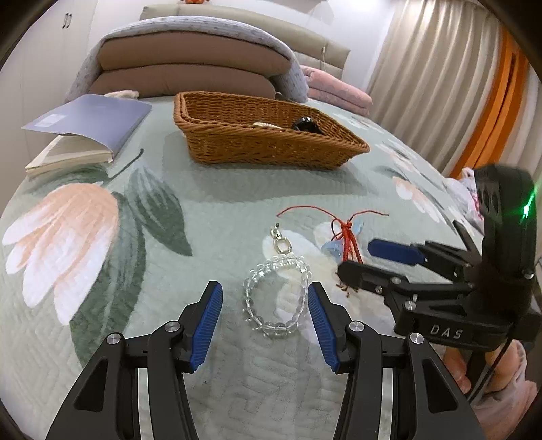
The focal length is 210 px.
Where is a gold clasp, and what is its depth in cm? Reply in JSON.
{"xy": [280, 245], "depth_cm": 18.2}
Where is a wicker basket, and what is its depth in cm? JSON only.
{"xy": [271, 142], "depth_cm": 23.3}
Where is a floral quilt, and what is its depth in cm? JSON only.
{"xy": [135, 237], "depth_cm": 14.6}
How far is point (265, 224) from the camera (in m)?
0.195
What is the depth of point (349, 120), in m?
0.901
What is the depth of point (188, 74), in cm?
45.3
